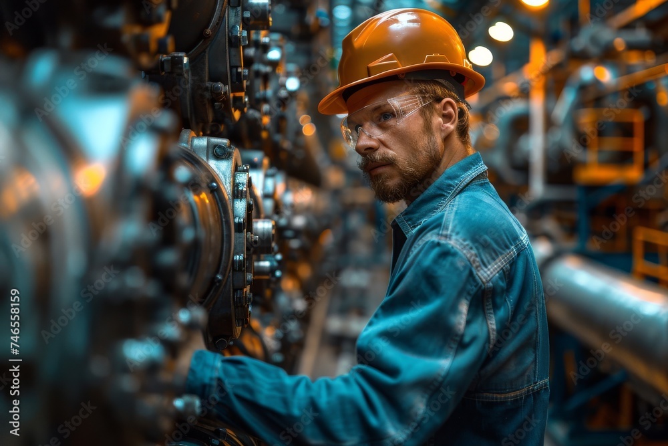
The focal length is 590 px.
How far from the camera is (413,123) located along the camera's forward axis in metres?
1.31

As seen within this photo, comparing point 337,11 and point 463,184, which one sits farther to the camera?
point 337,11

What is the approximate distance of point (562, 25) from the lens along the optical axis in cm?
884

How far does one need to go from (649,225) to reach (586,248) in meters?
1.28

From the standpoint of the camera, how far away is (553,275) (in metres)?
4.54

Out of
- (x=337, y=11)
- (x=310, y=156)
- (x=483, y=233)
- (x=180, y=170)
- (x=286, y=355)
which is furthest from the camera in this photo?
(x=337, y=11)

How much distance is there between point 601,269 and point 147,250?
4094 millimetres

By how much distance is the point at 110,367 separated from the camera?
63 cm

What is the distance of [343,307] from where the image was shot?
7.33m

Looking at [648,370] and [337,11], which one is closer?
[648,370]

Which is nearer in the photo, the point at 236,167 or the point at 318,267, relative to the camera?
the point at 236,167

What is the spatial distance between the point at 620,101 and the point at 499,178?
10.1ft

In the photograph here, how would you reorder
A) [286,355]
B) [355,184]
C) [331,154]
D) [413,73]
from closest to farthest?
[413,73]
[286,355]
[331,154]
[355,184]

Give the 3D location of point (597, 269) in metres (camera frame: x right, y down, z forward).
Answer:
(1.89, 0.33, 4.21)

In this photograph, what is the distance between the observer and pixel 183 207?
2.78 feet

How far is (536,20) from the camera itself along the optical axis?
7.61 meters

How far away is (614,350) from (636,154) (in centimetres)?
303

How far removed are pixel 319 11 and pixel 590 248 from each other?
3.15 m

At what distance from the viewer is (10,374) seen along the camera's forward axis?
0.62 metres

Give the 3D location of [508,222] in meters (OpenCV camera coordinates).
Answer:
(0.35, 0.00, 1.17)

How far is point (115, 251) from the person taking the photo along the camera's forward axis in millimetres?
616

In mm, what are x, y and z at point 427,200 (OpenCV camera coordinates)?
(202, -49, 1276)

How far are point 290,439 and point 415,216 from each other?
551 millimetres
